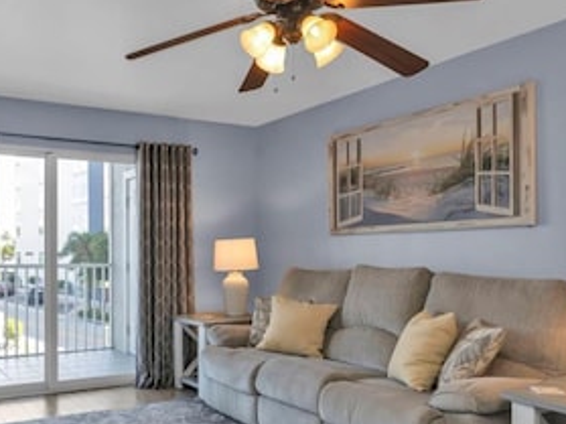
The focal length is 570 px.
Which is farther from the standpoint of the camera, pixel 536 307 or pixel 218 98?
pixel 218 98

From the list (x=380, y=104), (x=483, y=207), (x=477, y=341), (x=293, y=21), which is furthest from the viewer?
(x=380, y=104)

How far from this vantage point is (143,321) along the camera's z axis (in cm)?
481

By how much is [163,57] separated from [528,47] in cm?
213

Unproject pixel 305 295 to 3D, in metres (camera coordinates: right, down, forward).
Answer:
(0.14, 0.66, 4.54)

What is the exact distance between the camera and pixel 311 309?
4.13 metres

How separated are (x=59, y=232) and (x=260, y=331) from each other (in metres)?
1.94

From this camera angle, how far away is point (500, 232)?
3.78m

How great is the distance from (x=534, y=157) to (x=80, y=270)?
11.9 ft

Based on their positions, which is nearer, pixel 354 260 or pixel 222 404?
pixel 222 404

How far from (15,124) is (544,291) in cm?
382

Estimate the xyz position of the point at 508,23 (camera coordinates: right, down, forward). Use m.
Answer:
(1.17, -1.01, 3.53)

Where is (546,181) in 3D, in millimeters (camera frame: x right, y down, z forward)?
(1416, -150, 3585)

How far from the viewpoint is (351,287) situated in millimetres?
4209

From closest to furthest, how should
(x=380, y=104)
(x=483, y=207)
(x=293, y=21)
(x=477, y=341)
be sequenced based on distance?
(x=293, y=21)
(x=477, y=341)
(x=483, y=207)
(x=380, y=104)

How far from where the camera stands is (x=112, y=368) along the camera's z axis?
509 centimetres

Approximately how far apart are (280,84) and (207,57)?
0.82m

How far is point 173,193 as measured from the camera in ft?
16.7

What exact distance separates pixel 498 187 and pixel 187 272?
8.52 feet

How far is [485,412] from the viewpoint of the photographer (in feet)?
8.83

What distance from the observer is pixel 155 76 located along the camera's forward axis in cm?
401

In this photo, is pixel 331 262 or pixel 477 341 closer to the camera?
pixel 477 341

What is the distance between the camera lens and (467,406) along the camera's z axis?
2.69 metres
